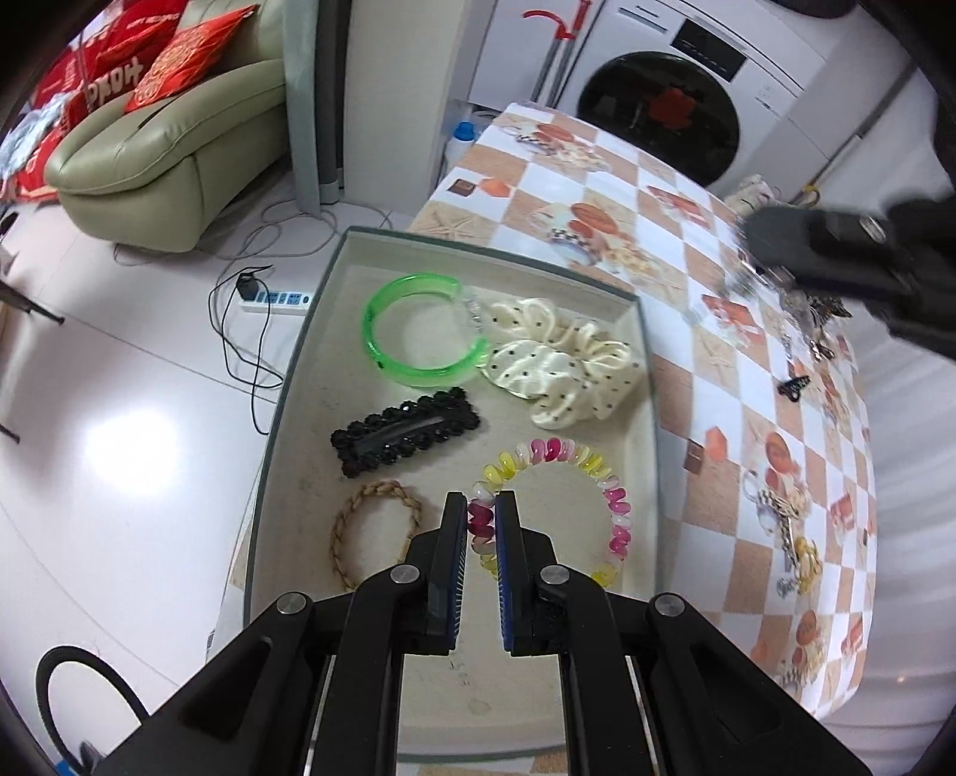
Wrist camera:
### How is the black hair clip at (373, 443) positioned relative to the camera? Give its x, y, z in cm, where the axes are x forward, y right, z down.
(18.6, -5.6, 1.9)

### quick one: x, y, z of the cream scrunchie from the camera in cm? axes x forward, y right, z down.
(20.1, 5.2, -1.9)

